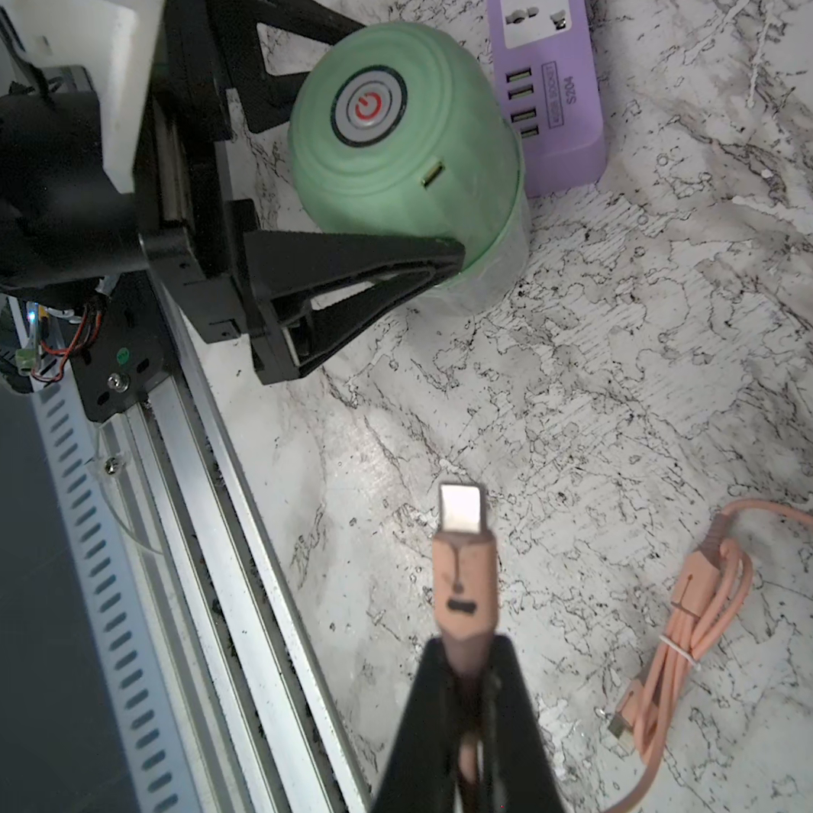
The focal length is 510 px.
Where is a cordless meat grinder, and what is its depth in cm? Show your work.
Location: (404, 150)
Opposite edges: (366, 233), (489, 84)
Apparent size = √((489 − 366)² + (233 − 84)²) = 193 px
Physical size ≈ 6.8 cm
Distance from the camera = focal length × physical size / apparent size = 510 × 6.8 / 193 = 18.0 cm
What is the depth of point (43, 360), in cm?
36.9
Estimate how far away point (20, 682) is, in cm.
32.2
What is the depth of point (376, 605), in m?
0.27
